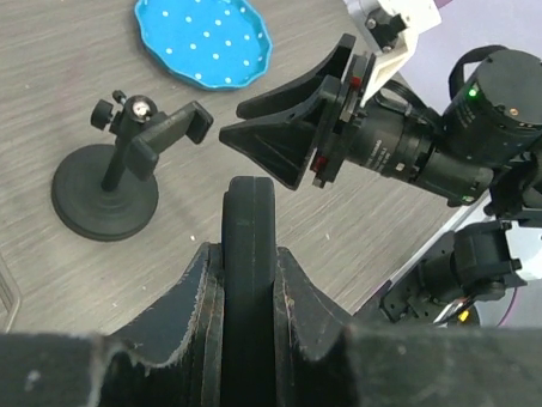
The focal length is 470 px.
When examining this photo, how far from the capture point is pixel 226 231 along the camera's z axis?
0.369ft

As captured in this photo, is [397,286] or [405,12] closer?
[405,12]

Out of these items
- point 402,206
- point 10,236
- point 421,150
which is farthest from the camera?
point 402,206

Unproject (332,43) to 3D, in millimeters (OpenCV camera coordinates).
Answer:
(102, -269, 786)

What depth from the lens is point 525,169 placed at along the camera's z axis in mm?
332

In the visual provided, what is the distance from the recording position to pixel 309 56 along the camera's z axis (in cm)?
74.8

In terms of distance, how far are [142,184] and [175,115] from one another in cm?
17.6

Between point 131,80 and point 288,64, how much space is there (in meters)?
0.25

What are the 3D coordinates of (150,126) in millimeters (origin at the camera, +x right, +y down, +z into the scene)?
(-94, -60, 361)

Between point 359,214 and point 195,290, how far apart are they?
1.911 feet

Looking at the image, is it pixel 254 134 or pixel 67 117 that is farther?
pixel 67 117

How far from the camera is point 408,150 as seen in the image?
0.34m

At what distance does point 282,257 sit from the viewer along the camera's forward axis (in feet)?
0.42

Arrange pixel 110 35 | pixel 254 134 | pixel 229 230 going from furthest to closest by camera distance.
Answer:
pixel 110 35
pixel 254 134
pixel 229 230

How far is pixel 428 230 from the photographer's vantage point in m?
0.72

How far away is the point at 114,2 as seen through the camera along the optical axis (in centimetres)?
61.4

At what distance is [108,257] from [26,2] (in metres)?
0.34

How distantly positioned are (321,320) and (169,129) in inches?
11.68

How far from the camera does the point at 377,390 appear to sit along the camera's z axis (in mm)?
35

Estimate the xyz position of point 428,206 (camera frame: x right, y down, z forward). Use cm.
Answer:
(24.6, 0.4, 73.9)

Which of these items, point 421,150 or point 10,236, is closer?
point 421,150

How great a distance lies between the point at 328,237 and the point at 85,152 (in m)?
0.32

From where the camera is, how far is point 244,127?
0.38 metres
